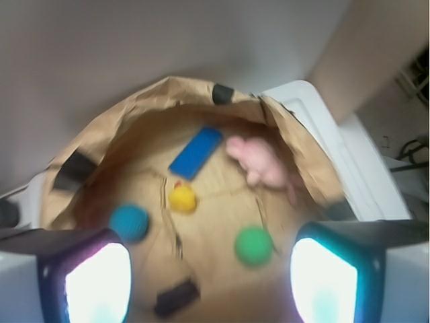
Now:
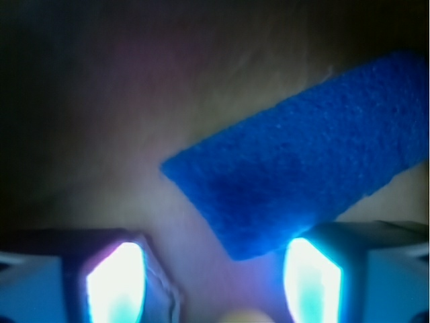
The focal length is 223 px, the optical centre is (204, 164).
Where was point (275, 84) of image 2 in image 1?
[186, 131]
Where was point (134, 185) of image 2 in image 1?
[155, 153]
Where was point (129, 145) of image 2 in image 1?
[154, 144]
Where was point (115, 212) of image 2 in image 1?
[150, 159]
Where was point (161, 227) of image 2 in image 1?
[161, 163]
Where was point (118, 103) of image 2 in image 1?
[153, 135]
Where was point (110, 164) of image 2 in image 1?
[149, 148]
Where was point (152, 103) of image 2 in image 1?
[160, 135]
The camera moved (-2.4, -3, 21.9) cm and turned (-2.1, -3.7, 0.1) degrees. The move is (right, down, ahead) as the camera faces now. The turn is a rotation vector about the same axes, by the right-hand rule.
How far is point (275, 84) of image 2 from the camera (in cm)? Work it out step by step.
Same point in image 1: (186, 131)
Lens distortion: small
With the camera's turn undone = (186, 131) rotated by (2.1, 3.7, -0.1) degrees = (200, 123)
Shift in x = 200 − 275 = -75 px
Pixels from centre = 200 − 204 = -4 px
Depth = (focal length × move right − pixels from centre × move ahead) ÷ shift = (223 × (-2.4) − (-4) × 21.9) ÷ (-75) = (-535.2 − (-87.6)) ÷ (-75) = -447.6 ÷ (-75) = 6.0 cm
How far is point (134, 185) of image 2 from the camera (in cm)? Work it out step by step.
Same point in image 1: (155, 153)
Lens distortion: small
With the camera's turn undone = (155, 153) rotated by (2.1, 3.7, -0.1) degrees = (170, 145)
Shift in y = 145 − 185 = -40 px
Pixels from centre = 145 − 164 = -19 px
Depth = (focal length × move down − pixels from centre × move ahead) ÷ shift = (223 × (-3) − (-19) × 21.9) ÷ (-40) = (-669 − (-416.1)) ÷ (-40) = -252.9 ÷ (-40) = 6.3 cm
